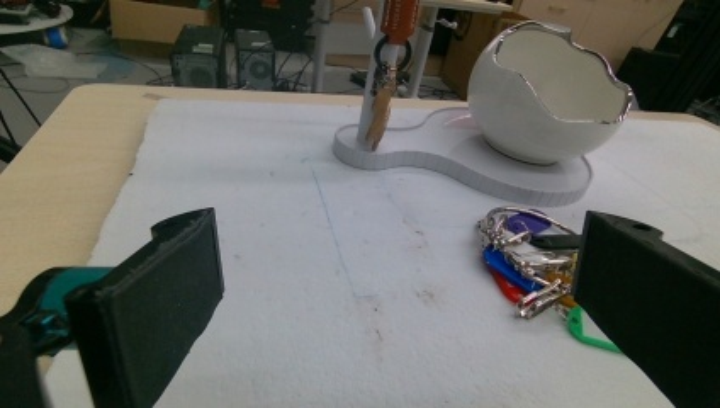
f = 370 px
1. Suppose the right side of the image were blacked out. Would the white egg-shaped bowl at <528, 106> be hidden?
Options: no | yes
yes
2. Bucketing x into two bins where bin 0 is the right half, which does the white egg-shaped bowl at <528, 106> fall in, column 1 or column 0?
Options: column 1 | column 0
column 0
